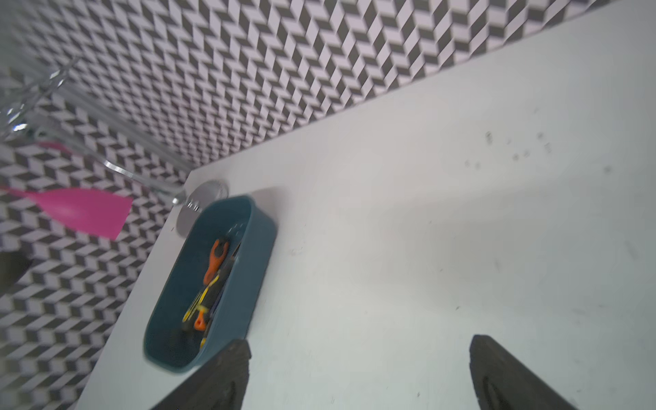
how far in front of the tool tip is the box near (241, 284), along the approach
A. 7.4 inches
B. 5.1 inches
A

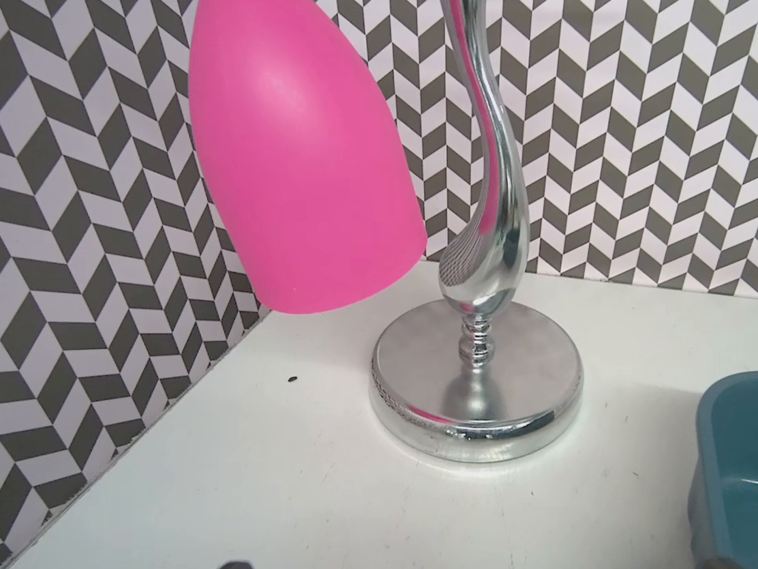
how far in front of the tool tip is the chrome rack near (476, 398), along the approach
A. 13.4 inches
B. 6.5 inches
B

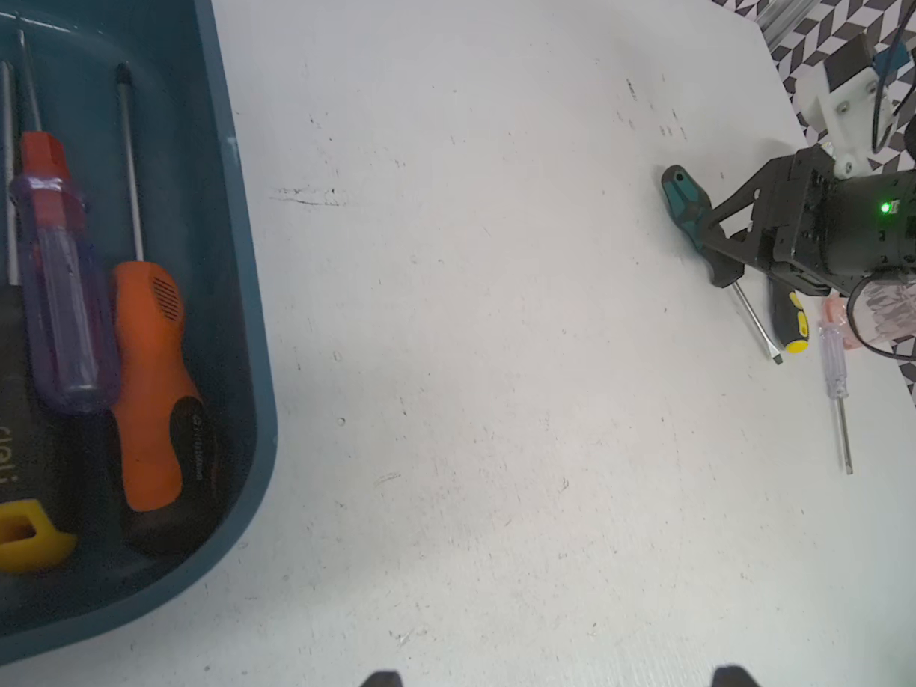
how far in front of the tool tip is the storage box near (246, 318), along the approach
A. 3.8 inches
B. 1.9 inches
A

